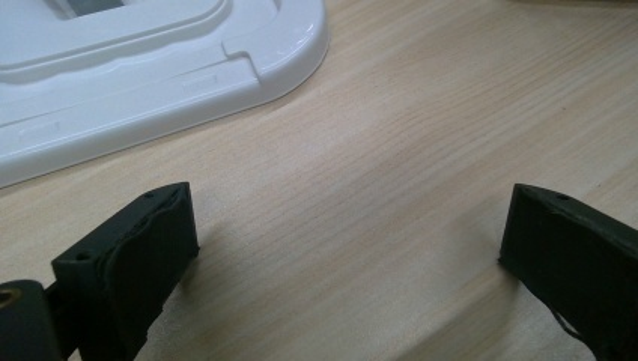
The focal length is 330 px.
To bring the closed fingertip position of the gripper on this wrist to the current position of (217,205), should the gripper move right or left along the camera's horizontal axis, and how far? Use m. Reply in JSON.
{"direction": "left", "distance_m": 0.043}

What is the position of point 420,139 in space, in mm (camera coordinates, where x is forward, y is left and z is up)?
(115, -36, 14)

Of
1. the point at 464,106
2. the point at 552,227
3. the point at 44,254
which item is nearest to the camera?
the point at 552,227

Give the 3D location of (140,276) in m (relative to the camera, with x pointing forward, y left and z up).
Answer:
(0.063, 0.034, -0.019)

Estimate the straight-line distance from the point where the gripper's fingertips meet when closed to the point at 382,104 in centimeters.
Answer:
3.8

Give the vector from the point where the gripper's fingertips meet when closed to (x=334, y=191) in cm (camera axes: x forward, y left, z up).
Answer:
(-0.7, 0.5, 0.3)

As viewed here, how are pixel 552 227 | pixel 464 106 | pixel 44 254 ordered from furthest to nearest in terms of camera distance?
pixel 464 106, pixel 44 254, pixel 552 227

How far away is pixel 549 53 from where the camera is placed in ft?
0.438

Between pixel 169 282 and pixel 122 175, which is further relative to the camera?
pixel 122 175

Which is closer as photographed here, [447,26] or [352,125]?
[352,125]

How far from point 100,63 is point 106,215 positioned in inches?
2.34

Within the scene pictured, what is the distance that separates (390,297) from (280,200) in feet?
0.143

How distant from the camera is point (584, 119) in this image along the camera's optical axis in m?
0.118

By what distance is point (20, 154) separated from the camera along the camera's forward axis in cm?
10.2

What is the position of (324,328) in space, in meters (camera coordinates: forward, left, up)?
(0.088, -0.002, -0.040)

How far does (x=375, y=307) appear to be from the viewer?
0.295 ft

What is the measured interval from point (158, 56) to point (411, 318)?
0.125 m

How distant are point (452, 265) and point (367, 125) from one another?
5.4cm

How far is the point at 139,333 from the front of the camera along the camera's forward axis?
6.2 cm

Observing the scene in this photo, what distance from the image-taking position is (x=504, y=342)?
0.282ft

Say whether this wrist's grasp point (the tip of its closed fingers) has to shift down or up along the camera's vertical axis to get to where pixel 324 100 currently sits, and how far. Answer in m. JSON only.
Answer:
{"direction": "up", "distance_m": 0.037}

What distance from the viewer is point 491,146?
113 mm

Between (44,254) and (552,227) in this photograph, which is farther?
(44,254)

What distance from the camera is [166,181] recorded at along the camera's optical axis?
0.108 metres

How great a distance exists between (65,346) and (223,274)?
44mm

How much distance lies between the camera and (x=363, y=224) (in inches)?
3.96

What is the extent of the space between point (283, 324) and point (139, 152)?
2.98 inches
